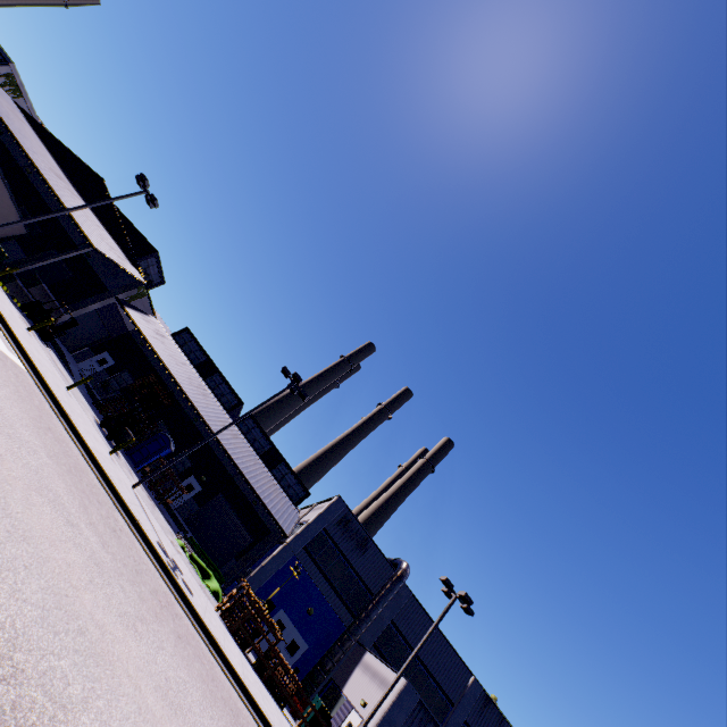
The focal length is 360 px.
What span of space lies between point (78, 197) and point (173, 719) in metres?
38.7

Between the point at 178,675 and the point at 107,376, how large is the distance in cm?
3198

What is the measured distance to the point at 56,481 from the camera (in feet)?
29.0

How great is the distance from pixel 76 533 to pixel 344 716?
19583 millimetres

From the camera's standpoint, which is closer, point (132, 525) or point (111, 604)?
point (111, 604)

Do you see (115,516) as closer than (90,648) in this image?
No

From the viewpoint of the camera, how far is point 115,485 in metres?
13.7

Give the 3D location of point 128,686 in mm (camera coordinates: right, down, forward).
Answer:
(-3718, 5123, 5762)

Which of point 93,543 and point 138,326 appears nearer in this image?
point 93,543

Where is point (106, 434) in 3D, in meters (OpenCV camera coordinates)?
(-16.46, 4.54, 23.25)

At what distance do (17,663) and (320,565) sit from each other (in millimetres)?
25026

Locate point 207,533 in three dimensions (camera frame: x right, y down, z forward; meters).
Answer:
(-13.33, 14.50, 31.03)

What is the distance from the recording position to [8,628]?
4.09 meters

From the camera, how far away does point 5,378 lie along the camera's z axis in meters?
10.4

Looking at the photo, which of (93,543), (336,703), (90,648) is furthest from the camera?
(336,703)

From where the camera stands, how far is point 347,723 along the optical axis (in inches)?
741

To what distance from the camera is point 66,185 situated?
30.2 m

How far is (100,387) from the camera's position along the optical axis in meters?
30.1

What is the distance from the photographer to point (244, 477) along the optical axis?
27875 millimetres

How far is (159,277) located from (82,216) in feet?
30.9

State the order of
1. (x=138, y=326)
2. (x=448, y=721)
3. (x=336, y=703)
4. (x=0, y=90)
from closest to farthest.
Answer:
(x=336, y=703)
(x=448, y=721)
(x=138, y=326)
(x=0, y=90)

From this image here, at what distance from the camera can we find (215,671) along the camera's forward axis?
37.1ft

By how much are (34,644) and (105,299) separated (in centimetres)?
3188
